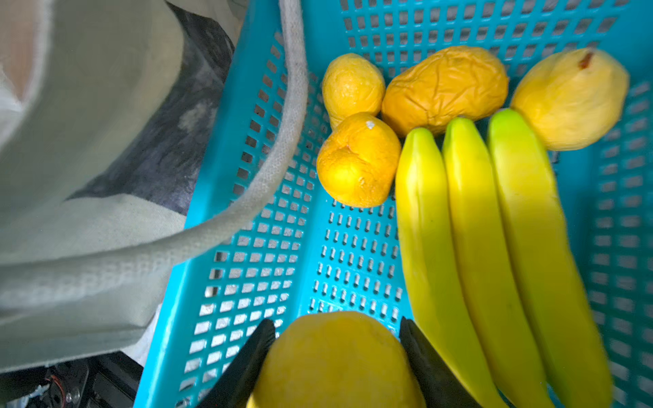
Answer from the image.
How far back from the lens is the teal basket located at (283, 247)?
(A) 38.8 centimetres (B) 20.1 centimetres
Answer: B
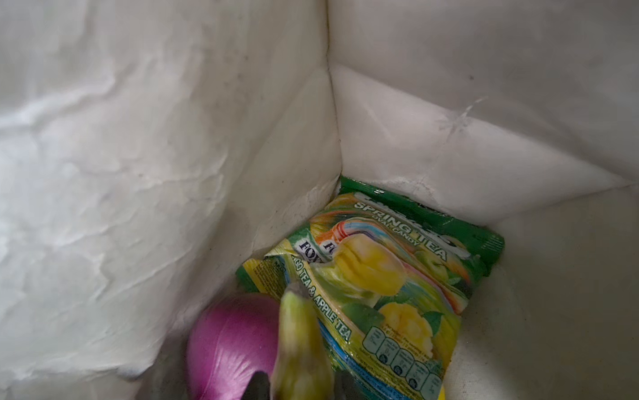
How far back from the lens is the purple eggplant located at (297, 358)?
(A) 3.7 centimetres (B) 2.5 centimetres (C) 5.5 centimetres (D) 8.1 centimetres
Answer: D
